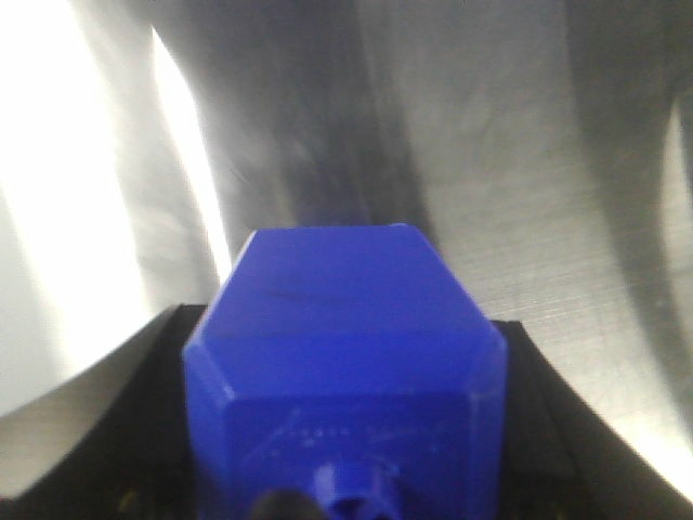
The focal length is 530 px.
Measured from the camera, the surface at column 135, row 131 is 21.4 cm away.
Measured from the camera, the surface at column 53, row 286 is 21.8 cm away.
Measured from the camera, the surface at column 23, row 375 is 22.1 cm away.
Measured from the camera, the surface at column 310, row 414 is 7.0 cm away.
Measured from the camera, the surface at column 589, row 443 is 7.5 cm away.
